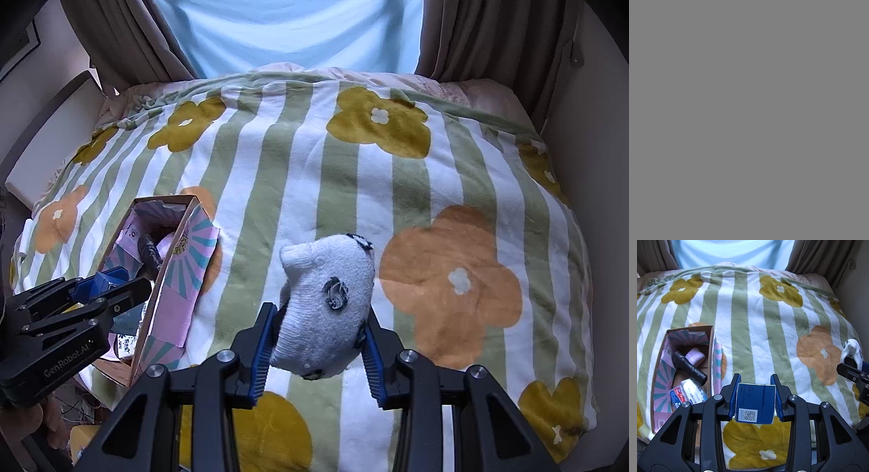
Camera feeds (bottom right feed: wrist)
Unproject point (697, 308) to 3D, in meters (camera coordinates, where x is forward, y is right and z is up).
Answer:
(0.445, -0.269, 0.226)

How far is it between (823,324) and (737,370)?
501mm

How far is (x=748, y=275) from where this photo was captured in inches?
22.57

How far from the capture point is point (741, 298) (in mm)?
485

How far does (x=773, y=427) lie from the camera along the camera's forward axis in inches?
11.44

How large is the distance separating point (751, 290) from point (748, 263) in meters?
0.552

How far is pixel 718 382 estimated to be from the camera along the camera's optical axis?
34.2 centimetres

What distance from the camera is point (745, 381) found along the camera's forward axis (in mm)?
377

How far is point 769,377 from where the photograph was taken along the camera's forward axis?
0.399 metres

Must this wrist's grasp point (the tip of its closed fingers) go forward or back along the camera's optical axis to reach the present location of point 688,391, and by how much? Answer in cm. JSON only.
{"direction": "forward", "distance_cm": 14.6}

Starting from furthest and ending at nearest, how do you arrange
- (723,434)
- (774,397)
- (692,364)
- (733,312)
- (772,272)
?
(772,272)
(733,312)
(692,364)
(723,434)
(774,397)

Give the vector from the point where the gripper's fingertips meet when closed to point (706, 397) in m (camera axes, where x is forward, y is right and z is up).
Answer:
(0.166, -0.144, -0.097)

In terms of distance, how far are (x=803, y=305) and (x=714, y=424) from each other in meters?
0.665

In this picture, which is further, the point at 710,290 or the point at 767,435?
the point at 710,290

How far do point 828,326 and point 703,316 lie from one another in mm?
651

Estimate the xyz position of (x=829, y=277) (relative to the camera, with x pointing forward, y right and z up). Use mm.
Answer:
(728, 805, 819)

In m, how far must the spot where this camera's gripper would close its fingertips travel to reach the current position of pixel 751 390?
0.038

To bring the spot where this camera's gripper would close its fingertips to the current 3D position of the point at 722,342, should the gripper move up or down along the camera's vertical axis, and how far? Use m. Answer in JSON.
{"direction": "up", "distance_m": 0.081}

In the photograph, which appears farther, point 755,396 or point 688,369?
point 688,369

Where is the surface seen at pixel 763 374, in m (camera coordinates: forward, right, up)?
(0.400, 0.037, -0.068)

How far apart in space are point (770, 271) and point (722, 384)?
0.823m

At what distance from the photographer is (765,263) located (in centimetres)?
77.4

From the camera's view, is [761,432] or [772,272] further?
[772,272]

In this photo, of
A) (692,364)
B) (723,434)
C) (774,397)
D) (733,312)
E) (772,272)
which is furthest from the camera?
(772,272)

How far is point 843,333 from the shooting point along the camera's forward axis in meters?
0.498

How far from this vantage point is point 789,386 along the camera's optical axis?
1.283ft

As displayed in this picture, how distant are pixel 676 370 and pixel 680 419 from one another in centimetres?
36.1
